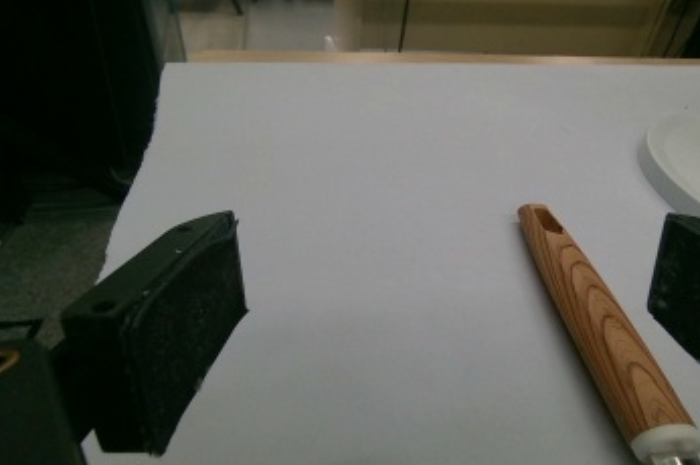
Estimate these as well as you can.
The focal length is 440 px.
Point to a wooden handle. (597, 334)
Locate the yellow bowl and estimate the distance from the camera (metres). This image doesn't seem to have a yellow bowl in it.
